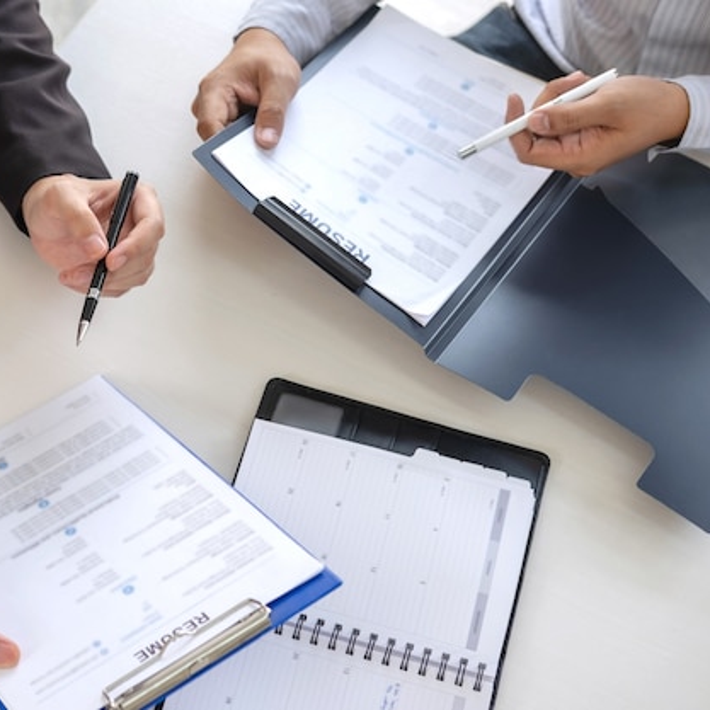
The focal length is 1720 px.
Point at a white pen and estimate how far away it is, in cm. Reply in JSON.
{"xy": [526, 116], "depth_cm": 132.6}
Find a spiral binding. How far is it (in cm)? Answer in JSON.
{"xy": [387, 651], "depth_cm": 117.2}
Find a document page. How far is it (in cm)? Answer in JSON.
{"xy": [397, 157], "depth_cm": 135.5}
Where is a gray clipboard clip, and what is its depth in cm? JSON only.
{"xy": [314, 244], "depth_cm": 130.2}
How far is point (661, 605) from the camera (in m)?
1.196
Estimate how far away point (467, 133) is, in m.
1.371
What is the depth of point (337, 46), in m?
1.416
